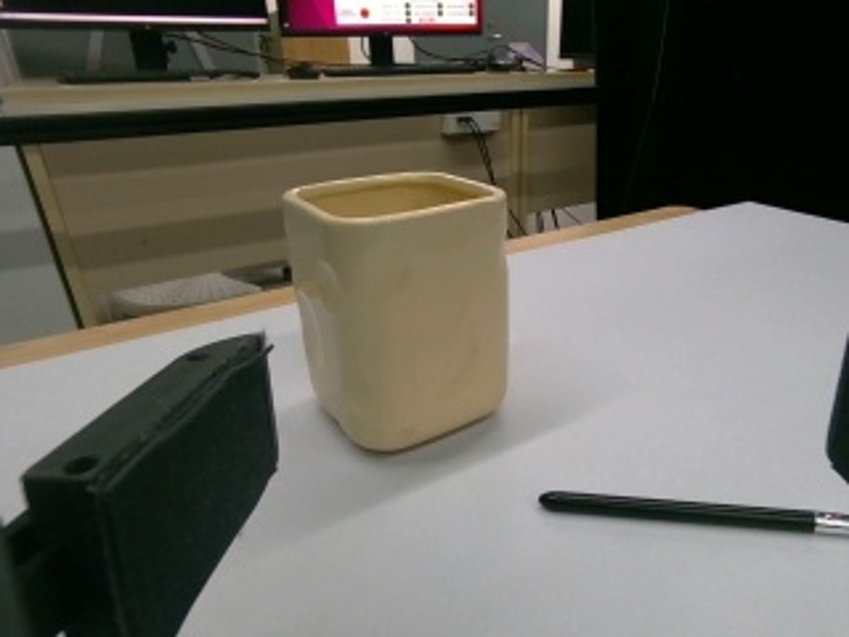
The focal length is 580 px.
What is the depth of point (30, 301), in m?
1.191
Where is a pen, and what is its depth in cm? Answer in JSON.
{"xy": [799, 521], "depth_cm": 21.6}
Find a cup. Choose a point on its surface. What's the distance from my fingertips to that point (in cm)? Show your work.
Where the fingertips would meet: at (538, 356), depth ≈ 11.4 cm
Cup: at (391, 234), depth ≈ 21.7 cm
Forward = object depth - fingertip depth = 21.7 - 11.4 = 10.3 cm
Right of the fingertips ≈ -4.7 cm
Down from the fingertips ≈ -3.9 cm
Straight-line distance = √(forward² + right² + down²) = √(10.3² + (-4.7)² + (-3.9)²) = 12.0 cm
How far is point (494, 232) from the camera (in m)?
0.242
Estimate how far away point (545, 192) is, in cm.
187.8
